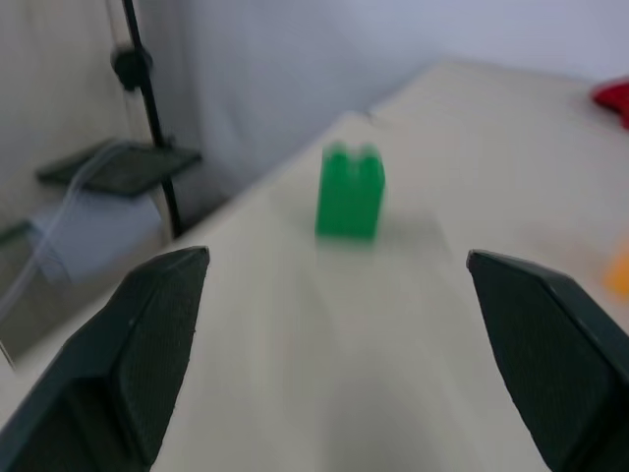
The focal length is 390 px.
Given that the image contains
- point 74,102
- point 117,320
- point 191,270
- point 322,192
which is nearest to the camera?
point 117,320

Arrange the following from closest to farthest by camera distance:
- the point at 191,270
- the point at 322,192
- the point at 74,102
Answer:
the point at 191,270 → the point at 322,192 → the point at 74,102

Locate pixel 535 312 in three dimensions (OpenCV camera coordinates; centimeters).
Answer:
(4.2, 1.4, 7.4)

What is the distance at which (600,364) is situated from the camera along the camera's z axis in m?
0.059

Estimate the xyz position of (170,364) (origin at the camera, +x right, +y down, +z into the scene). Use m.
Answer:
(-0.028, 0.025, 0.076)

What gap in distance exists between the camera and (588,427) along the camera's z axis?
6.1cm

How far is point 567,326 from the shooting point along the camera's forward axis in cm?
6.5

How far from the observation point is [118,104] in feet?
2.717

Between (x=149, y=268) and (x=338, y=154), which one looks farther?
(x=338, y=154)

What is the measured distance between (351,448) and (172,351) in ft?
0.225

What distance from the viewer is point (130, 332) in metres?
0.062

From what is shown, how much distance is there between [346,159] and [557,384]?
171 millimetres

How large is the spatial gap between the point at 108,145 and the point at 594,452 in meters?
0.951

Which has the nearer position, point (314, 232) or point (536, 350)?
point (536, 350)

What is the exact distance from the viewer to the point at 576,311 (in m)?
0.066

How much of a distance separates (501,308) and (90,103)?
0.901 meters

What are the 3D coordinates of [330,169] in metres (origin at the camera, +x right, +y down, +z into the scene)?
(0.009, -0.037, 0.212)

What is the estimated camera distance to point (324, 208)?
0.209 m

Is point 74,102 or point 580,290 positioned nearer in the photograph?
point 580,290

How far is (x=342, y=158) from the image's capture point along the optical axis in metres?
0.222

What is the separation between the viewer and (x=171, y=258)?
0.086m

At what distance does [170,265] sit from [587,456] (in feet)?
0.265
